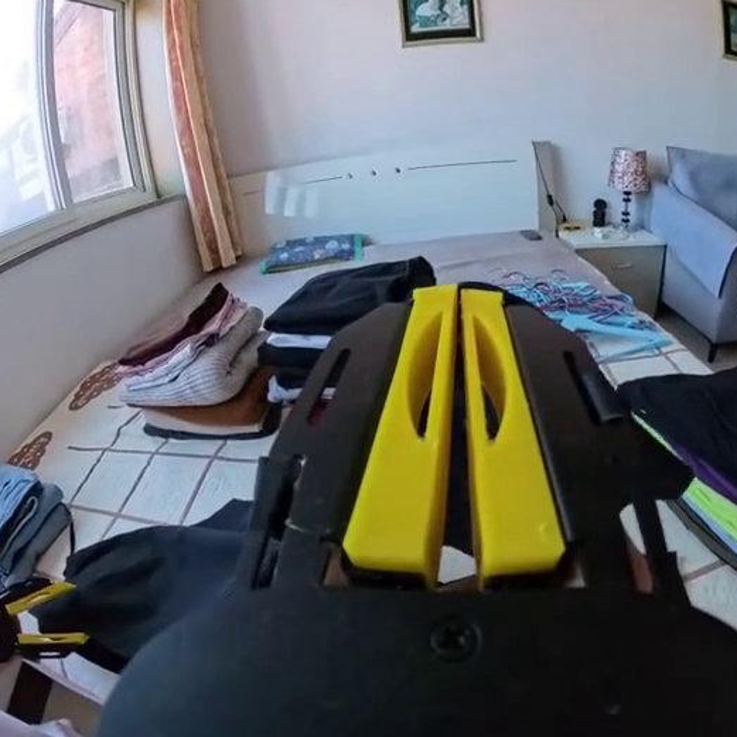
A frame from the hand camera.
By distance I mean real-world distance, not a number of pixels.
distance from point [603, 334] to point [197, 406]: 1.06 m
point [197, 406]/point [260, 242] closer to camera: point [197, 406]
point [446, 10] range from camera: 1.61 m
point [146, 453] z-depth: 0.94 m
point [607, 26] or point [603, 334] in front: point [603, 334]
